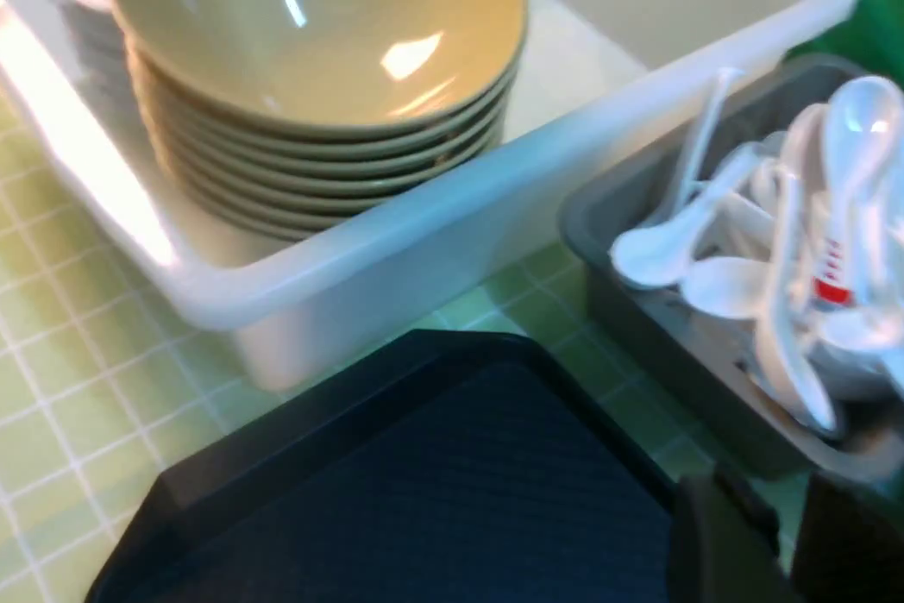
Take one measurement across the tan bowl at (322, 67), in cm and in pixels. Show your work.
Real span ≈ 17.7 cm
Opposite edges: (160, 69), (505, 69)
Span in pixels = 505 - 160 = 345 px
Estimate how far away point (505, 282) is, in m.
0.56
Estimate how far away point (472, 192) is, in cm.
42.2
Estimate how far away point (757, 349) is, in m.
0.43
